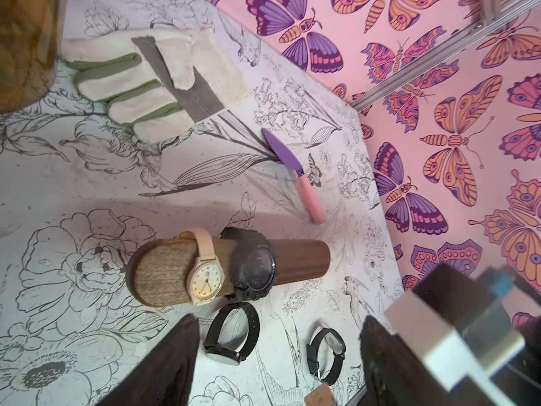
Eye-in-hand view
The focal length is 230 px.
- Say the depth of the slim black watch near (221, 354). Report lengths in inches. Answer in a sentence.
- The z-distance from the camera to the slim black watch near (221, 354) is 9.6 inches.
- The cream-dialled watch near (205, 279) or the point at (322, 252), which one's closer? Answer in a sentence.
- The point at (322, 252) and the cream-dialled watch near (205, 279) differ in depth, and the closer of them is the cream-dialled watch near (205, 279).
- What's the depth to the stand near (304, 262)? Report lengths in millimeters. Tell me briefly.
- The stand near (304, 262) is at a depth of 298 millimeters.
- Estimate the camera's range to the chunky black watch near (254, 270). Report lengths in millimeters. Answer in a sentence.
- Looking through the camera, the chunky black watch near (254, 270) is about 223 millimeters away.
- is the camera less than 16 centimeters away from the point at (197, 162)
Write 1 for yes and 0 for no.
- 0
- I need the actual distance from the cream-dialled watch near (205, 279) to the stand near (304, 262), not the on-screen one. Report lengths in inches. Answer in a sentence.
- A string stretched from the cream-dialled watch near (205, 279) to the stand near (304, 262) would measure 5.6 inches.
